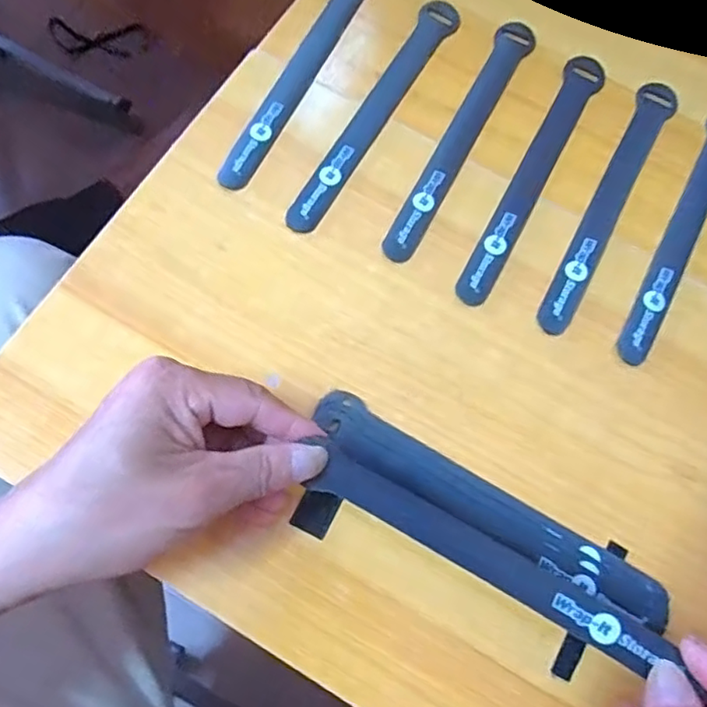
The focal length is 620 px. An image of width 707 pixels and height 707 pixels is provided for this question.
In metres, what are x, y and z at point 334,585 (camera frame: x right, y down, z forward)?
(-0.010, 0.117, 0.310)

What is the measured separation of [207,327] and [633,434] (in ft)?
0.795

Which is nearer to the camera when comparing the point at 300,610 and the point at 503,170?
the point at 300,610

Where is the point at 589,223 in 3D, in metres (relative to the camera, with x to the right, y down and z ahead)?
(0.145, -0.080, 0.379)

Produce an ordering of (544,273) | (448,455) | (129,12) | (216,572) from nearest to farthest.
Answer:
(216,572), (448,455), (544,273), (129,12)

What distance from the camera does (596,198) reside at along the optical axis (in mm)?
385

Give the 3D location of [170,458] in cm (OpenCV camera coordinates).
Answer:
(-7.2, 4.1, 24.2)

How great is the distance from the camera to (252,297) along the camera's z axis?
0.354 metres

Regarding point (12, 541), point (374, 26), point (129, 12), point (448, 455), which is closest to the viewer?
point (12, 541)

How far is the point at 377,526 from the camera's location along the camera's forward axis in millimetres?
316

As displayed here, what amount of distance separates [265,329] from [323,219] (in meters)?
0.077

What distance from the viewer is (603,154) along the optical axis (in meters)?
0.396

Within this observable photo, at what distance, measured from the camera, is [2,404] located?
32.4 cm

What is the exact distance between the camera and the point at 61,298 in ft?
1.120

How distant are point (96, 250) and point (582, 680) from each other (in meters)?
0.340

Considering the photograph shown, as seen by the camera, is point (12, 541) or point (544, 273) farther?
point (544, 273)

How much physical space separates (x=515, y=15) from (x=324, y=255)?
8.86 inches

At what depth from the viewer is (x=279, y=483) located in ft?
0.889

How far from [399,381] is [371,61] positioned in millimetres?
218

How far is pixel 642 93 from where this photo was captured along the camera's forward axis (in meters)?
0.411

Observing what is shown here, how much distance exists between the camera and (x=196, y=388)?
0.830 ft

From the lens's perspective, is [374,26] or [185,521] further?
[374,26]

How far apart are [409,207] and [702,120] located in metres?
0.209
